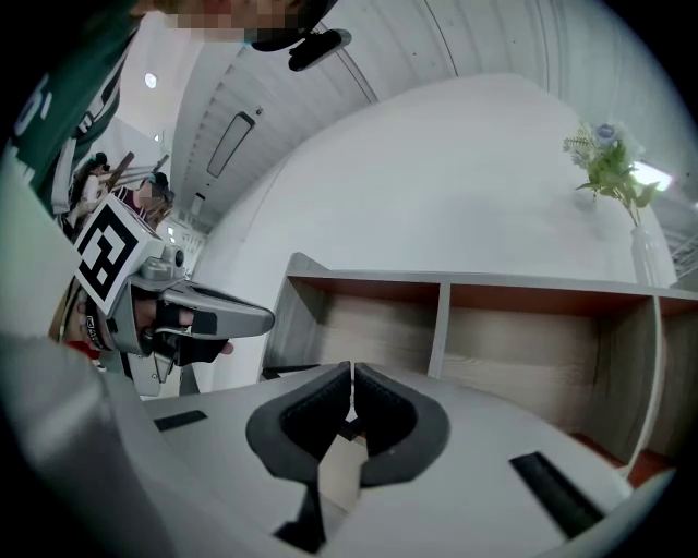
Question: How far would I have to move to get from point (370, 327) to point (253, 288) in a straight line in centimeters?
Answer: I'd say 66.6 centimeters.

Question: Which one's further back, point (248, 368) or point (352, 287)?
Answer: Point (248, 368) lies farther out.

Question: Is point (313, 334) nearer the camera than point (253, 288) is? Answer yes or no.
Answer: Yes.

Question: Measure the straight-line distance from point (313, 334) to point (441, 391). (in centimeters)
Answer: Straight line: 39.6 centimeters.

